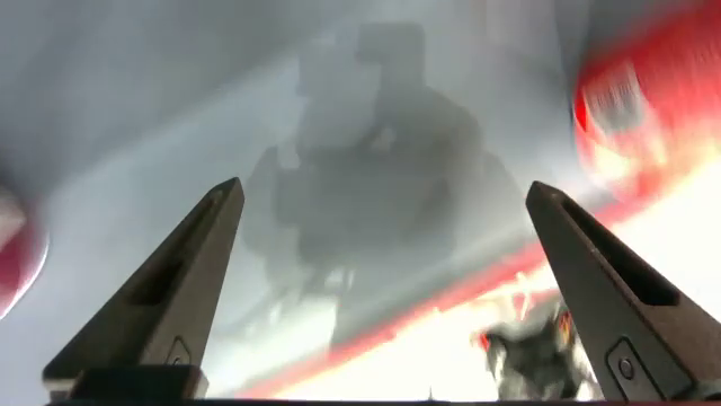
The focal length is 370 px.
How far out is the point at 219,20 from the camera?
18.3 centimetres

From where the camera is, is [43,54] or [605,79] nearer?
[605,79]

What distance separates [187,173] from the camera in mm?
184

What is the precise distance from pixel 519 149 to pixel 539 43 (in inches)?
1.98

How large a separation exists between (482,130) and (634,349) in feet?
0.367

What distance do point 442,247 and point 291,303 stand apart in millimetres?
77

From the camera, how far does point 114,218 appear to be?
18.7 centimetres

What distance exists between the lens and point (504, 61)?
170 millimetres

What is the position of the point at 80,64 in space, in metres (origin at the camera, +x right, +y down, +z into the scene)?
(-0.146, -0.079, 0.190)

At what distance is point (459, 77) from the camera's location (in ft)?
0.563

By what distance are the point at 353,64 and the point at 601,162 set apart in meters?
0.123

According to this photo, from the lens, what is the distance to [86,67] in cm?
19.0

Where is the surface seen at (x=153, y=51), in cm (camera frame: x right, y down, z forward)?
(-10.5, -8.4, 18.6)

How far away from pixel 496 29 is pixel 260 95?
0.382 feet

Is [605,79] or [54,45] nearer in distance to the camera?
[605,79]

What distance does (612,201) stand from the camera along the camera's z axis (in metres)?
0.167

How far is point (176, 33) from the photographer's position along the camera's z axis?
0.185m

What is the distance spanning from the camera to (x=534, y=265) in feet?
0.571

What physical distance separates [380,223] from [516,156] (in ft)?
0.229

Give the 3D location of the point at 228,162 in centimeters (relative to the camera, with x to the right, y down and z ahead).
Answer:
(-6.5, -2.6, 18.2)
